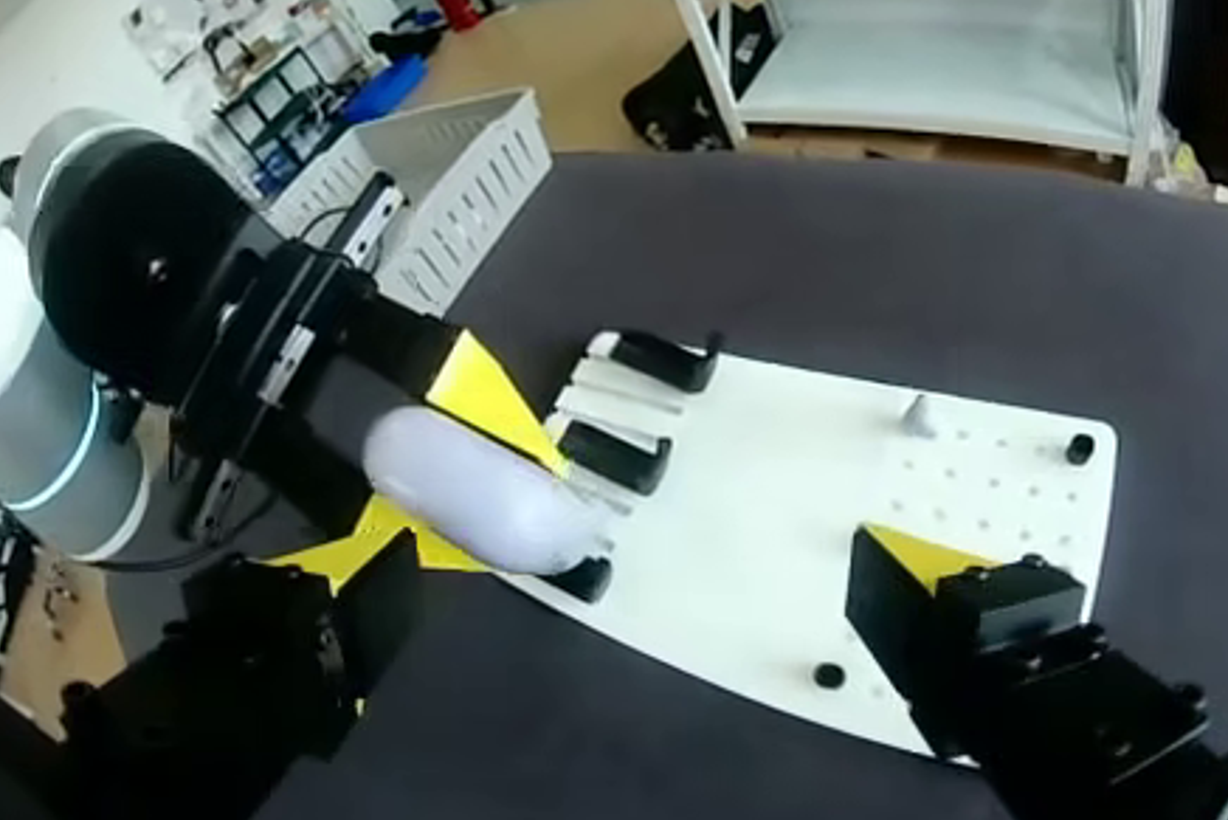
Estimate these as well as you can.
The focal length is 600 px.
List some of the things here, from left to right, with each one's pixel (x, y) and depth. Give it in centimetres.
- white plastic basket: [463, 170], 44.6 cm
- black bag: [674, 108], 169.6 cm
- white pegboard: [730, 576], 24.6 cm
- cardboard box: [798, 142], 158.5 cm
- white metal shelf: [1060, 88], 117.3 cm

